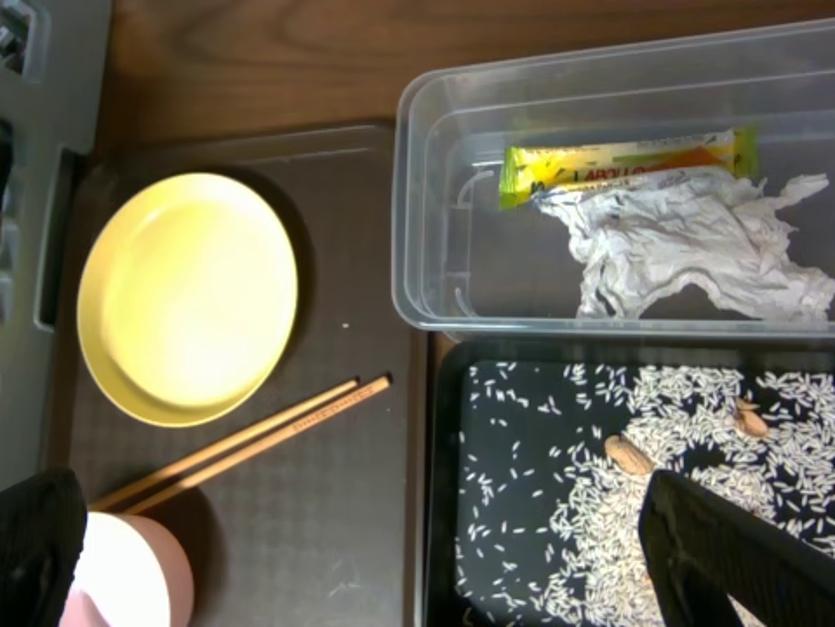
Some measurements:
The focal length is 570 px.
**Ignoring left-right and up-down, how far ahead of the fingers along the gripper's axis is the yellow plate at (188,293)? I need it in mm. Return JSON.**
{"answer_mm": 319}

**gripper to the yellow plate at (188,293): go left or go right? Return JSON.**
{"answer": "left"}

